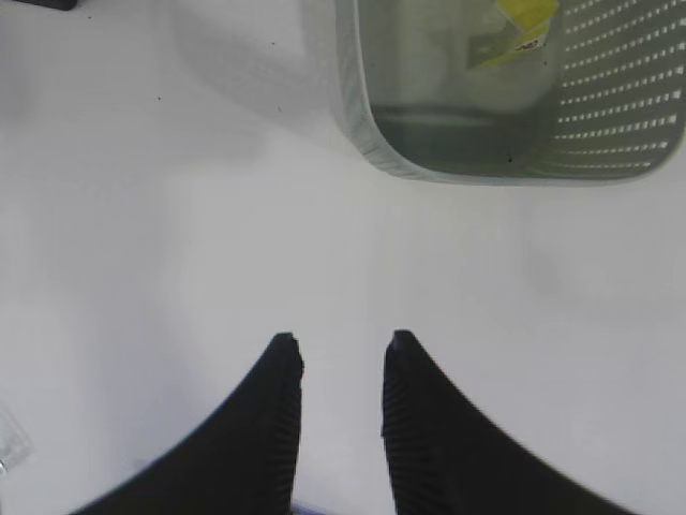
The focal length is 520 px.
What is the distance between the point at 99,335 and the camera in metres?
0.277

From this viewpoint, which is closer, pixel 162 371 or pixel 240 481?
pixel 240 481

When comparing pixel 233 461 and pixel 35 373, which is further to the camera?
pixel 35 373

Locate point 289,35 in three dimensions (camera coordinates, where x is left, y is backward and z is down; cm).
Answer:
(3.1, -29.3, -11.2)

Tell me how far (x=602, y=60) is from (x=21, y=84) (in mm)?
306

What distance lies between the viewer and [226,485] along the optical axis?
6.4 centimetres

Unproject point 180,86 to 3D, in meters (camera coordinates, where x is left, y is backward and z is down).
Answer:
(0.088, -0.283, -0.081)

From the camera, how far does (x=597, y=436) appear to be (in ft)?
1.076

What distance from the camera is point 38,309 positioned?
0.892 feet

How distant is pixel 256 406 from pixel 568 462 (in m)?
0.304

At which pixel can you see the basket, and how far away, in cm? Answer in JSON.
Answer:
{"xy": [359, 117], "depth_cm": 23.0}

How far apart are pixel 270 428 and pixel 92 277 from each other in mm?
232

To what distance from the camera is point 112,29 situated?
0.909 feet

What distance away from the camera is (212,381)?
11.30 inches

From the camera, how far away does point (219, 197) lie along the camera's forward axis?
0.287 metres

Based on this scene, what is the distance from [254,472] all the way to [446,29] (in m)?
0.295

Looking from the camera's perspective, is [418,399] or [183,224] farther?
[183,224]

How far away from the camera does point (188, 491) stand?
0.206ft
